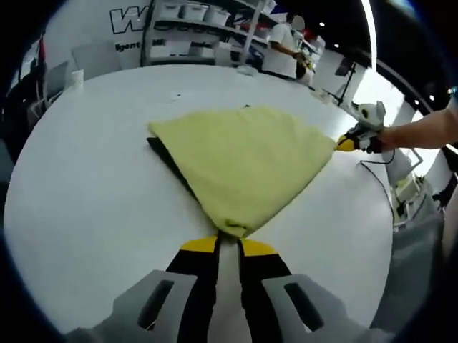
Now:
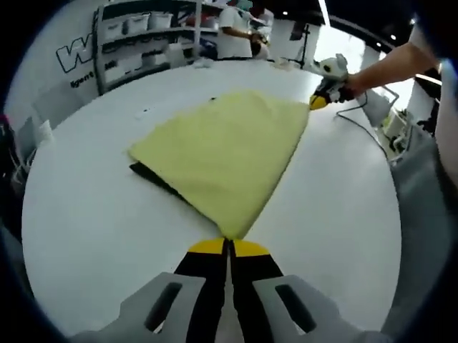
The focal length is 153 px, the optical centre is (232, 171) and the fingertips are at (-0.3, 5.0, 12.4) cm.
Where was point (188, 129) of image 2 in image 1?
[216, 127]
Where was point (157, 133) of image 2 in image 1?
[183, 120]
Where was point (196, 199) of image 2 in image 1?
[202, 195]
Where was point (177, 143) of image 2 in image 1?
[202, 136]
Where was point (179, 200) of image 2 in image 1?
[186, 189]
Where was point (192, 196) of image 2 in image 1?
[199, 191]
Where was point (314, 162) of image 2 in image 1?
[327, 200]
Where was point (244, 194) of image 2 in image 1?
[250, 205]
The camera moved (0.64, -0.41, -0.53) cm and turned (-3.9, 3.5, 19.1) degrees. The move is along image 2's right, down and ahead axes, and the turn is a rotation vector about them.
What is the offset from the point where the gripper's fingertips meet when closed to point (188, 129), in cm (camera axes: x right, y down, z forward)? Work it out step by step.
Same point in image 1: (216, 127)
Lens distortion: small
With the camera's turn undone = (216, 127) rotated by (3.9, -3.5, -19.1) degrees = (190, 125)
Parallax in y = 125 - 129 = -4 px, too small to triangulate
Depth by eye ≈ 22.6 cm
Right of the camera ≈ -6.9 cm
Down from the camera ≈ -6.5 cm
From the fingertips = (right, down, depth) - fingertips = (-6.9, -6.5, 22.6) - (-0.3, 5.0, 12.4) = (-6.6, -11.5, 10.2) cm
Between the fingers? no
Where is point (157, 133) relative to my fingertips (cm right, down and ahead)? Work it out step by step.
Same point in image 1: (183, 120)
Lens distortion: too large to triangulate
Depth by eye ≈ 22.8 cm
Right of the camera ≈ -12.6 cm
Down from the camera ≈ -6.3 cm
From the fingertips = (right, down, depth) - fingertips = (-12.6, -6.3, 22.8) - (-0.3, 5.0, 12.4) = (-12.3, -11.3, 10.4) cm
Between the fingers? no
